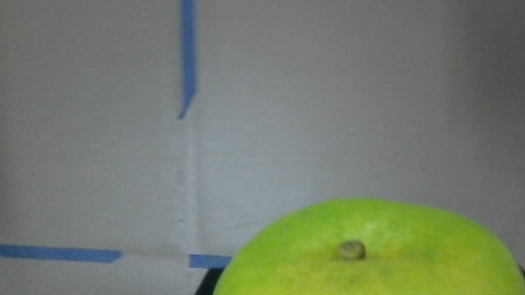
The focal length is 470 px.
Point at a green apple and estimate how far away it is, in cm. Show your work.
Pixel: (350, 276)
Edge pixels: (221, 275), (523, 275)
Size in pixels = 523 − 221 = 302 px
True size ≈ 8.7 cm
Depth = focal length × true size / size in pixels = 470 × 8.7 / 302 = 13.5 cm
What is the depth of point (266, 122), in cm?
30.2
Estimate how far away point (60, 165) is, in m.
0.332
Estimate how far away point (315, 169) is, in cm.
30.1
